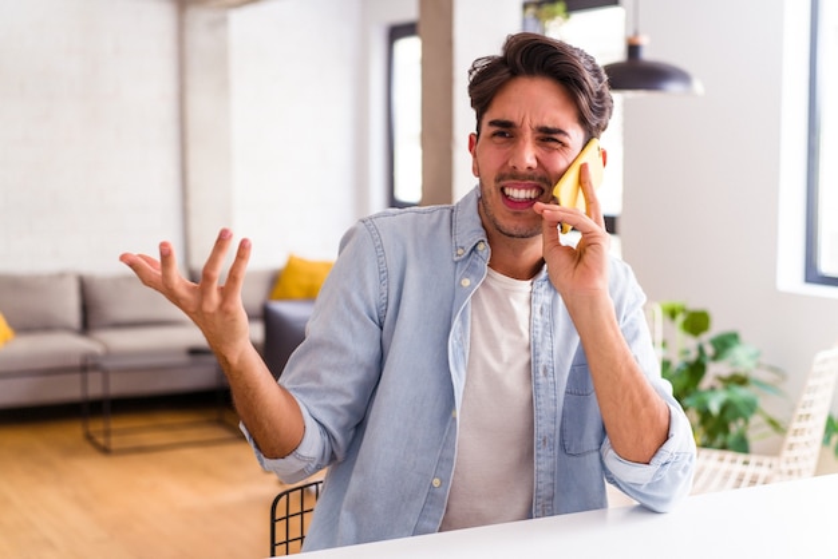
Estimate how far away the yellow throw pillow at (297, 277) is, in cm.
667.2
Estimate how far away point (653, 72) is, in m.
3.54
